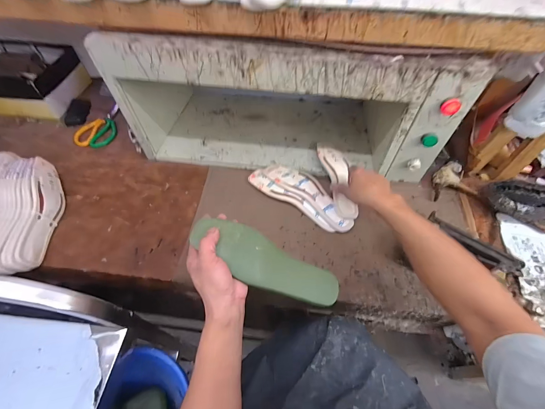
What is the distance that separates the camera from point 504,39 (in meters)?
0.384

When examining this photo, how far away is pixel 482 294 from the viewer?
0.333 meters

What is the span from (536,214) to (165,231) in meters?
0.761

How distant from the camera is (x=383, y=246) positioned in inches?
20.69

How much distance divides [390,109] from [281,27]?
376 mm

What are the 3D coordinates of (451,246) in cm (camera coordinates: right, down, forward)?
(25.5, 5.9, 36.3)

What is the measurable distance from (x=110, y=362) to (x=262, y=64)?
0.522m

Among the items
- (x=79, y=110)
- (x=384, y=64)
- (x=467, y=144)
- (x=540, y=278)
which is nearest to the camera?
(x=384, y=64)

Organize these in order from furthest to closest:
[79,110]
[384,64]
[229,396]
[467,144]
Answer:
[79,110], [467,144], [384,64], [229,396]

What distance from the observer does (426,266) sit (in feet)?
1.252

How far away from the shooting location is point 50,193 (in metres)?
0.561

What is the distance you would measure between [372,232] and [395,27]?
1.196 feet

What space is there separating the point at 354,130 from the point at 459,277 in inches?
18.91

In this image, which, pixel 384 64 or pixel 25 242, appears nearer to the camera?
pixel 384 64

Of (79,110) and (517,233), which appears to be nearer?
(517,233)

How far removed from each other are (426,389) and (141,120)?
126.4 centimetres

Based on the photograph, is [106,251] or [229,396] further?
[106,251]

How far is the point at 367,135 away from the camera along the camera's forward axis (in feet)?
2.311

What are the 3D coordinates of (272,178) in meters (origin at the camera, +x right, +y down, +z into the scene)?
(0.001, -0.060, 0.600)

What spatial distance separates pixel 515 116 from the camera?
1.520 feet

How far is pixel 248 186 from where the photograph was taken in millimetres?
609

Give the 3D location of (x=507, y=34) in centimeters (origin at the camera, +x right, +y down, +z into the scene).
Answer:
(35.1, -25.4, 37.7)

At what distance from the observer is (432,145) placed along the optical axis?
0.512m
